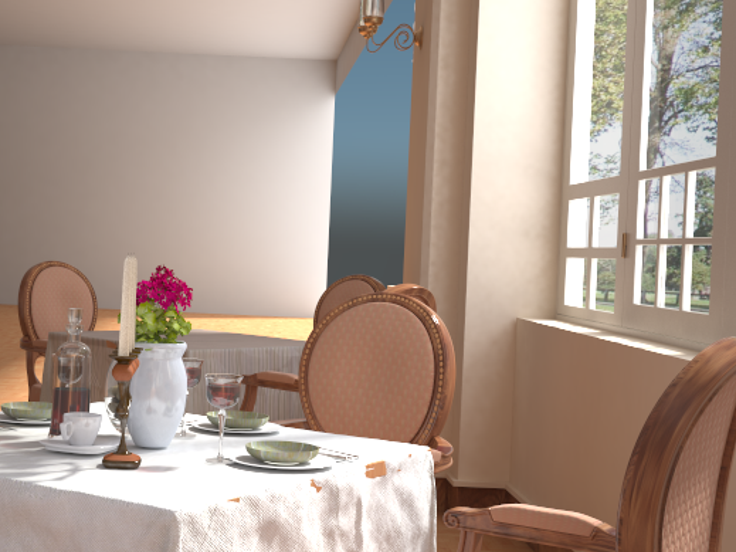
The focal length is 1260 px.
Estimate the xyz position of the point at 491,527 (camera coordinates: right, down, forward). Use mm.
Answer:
(198, 406, 2076)

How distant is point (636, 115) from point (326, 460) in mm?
2376

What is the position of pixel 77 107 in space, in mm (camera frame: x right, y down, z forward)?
(-4484, -2606, 19057)

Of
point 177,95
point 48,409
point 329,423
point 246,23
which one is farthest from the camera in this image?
point 177,95

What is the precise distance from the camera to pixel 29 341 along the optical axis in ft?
16.3

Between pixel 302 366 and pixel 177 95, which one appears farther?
pixel 177 95

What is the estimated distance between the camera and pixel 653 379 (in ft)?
10.9

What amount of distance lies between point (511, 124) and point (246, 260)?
14.6 metres

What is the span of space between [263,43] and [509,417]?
13796 mm

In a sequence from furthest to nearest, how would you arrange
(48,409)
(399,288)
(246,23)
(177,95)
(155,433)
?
1. (177,95)
2. (246,23)
3. (399,288)
4. (48,409)
5. (155,433)

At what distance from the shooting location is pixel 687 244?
3.57m

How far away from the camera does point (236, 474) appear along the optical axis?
74.2 inches

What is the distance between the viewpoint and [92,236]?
1912 centimetres

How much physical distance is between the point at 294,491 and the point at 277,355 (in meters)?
2.56

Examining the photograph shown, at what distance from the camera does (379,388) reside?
114 inches

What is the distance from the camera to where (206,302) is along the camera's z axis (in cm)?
1932

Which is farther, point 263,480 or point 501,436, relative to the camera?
point 501,436

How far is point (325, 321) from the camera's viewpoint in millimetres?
2994

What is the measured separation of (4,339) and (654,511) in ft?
37.8

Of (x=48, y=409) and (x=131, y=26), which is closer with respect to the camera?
(x=48, y=409)

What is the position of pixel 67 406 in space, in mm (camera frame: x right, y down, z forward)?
(-499, 218, 2060)

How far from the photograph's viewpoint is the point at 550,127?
4.95m

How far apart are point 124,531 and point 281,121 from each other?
18.0 m
